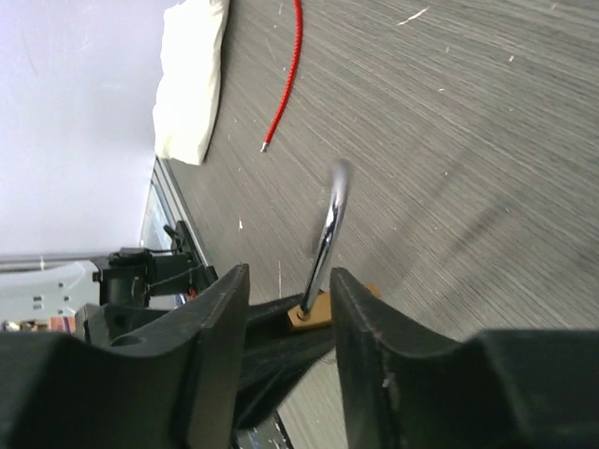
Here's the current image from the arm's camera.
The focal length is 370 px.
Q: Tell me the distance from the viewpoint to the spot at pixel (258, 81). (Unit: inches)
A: about 16.7 in
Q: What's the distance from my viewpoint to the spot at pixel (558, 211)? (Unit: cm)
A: about 18.1 cm
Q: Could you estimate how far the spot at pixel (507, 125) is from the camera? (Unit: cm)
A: about 20.1 cm
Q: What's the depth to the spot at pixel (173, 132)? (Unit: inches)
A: about 21.3 in
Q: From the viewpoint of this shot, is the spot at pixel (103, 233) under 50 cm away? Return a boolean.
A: false
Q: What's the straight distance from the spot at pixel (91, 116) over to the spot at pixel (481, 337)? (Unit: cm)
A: about 74.8 cm
